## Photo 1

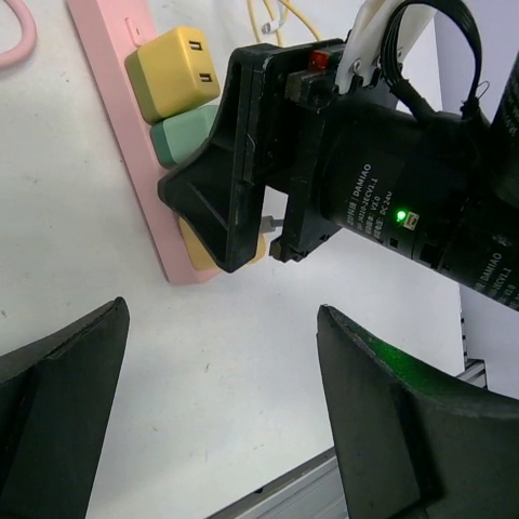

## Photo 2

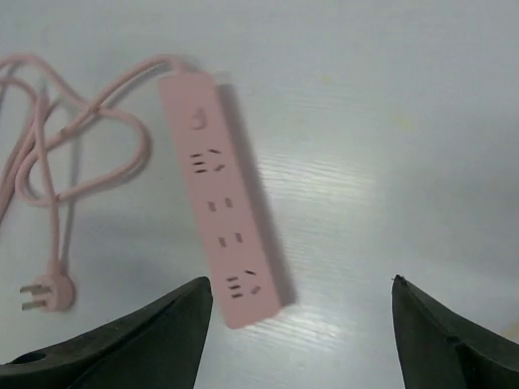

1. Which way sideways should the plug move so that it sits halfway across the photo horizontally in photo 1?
Right
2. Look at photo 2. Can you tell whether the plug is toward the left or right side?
Left
